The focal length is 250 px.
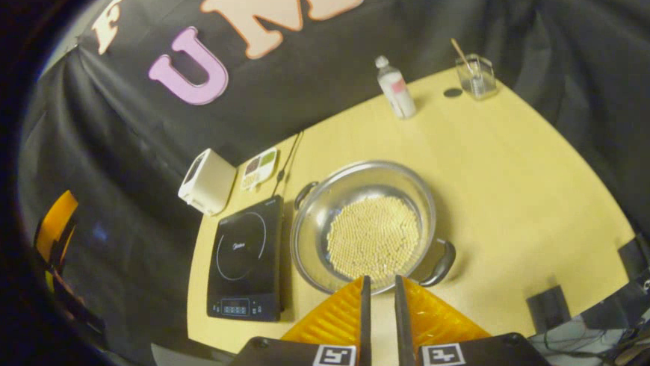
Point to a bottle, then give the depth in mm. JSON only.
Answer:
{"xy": [397, 88], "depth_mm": 522}

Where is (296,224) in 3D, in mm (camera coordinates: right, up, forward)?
(-57, -88, 450)

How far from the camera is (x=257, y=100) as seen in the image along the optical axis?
0.714m

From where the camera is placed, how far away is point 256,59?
59.4 centimetres

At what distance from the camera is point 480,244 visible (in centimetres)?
30.2

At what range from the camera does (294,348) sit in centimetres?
6.6

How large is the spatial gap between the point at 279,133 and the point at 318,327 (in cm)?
80.7

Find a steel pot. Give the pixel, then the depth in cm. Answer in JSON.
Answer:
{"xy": [366, 224], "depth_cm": 45.3}

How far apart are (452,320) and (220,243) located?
2.189ft

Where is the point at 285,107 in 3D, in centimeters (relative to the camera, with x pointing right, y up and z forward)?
(-14.0, 27.4, 74.8)

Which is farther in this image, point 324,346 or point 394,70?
point 394,70

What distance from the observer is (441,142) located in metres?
0.480

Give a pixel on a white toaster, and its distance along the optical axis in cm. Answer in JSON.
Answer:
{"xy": [207, 181], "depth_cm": 79.6}

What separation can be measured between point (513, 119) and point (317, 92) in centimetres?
56.8

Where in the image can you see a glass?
(476, 75)

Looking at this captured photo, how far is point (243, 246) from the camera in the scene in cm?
55.9

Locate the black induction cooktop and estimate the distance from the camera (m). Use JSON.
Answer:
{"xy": [246, 258], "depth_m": 0.525}

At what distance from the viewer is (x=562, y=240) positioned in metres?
0.216

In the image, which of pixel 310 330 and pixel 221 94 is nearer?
pixel 310 330

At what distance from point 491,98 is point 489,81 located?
57 mm

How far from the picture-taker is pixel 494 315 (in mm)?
222

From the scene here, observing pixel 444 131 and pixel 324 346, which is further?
pixel 444 131
